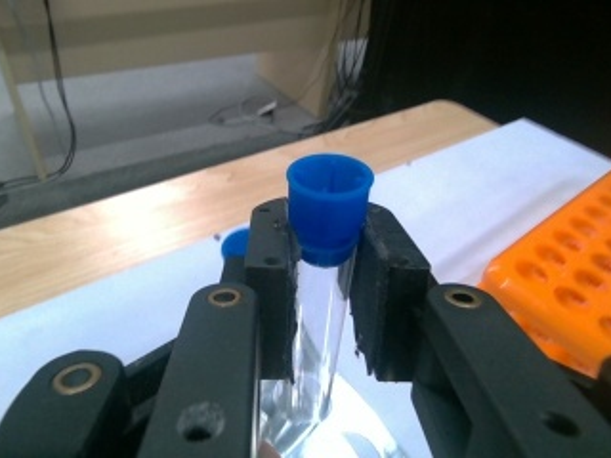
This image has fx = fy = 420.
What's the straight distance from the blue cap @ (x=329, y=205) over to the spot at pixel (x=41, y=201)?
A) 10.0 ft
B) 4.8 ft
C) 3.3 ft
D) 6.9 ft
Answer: B
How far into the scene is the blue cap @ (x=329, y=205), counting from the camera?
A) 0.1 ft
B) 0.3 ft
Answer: B
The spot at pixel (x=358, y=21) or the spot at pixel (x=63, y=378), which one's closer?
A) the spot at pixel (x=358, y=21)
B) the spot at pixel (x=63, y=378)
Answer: B
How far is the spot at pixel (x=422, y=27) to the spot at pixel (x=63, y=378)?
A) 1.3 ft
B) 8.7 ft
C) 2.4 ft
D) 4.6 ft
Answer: D
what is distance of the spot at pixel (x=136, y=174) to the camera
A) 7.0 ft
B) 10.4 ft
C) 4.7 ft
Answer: C
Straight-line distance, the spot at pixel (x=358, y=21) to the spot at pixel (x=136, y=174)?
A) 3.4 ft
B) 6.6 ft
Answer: A
